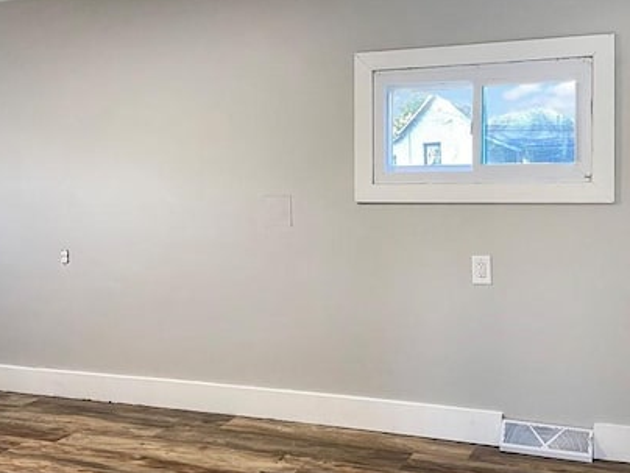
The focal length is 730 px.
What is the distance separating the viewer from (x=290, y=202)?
3.70 m

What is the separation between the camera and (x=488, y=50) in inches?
126

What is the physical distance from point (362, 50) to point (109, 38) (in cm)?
152

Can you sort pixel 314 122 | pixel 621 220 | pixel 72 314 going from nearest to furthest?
pixel 621 220 < pixel 314 122 < pixel 72 314

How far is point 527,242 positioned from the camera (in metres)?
3.18

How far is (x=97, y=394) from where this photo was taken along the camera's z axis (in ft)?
14.0

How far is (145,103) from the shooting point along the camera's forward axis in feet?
13.4

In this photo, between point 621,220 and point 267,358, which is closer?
point 621,220

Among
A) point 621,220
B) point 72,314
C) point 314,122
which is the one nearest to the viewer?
point 621,220

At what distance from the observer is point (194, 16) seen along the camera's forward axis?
3.92 m

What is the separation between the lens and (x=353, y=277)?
11.7 ft

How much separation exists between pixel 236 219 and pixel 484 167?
133 centimetres

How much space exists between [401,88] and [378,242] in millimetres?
739

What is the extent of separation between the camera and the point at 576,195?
3.07m

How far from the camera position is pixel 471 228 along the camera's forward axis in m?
3.29

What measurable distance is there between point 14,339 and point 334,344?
2.08 metres

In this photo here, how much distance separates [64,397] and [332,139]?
86.1 inches

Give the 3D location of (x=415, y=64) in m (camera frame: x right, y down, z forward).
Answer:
(0.47, -0.79, 3.37)

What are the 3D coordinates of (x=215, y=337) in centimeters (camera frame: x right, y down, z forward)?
(-52, 53, 393)

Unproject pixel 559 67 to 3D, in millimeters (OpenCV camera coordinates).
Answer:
(1052, -728, 3089)

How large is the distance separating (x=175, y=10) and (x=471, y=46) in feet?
5.40

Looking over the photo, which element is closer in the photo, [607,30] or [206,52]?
[607,30]

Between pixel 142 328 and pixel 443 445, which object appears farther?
pixel 142 328
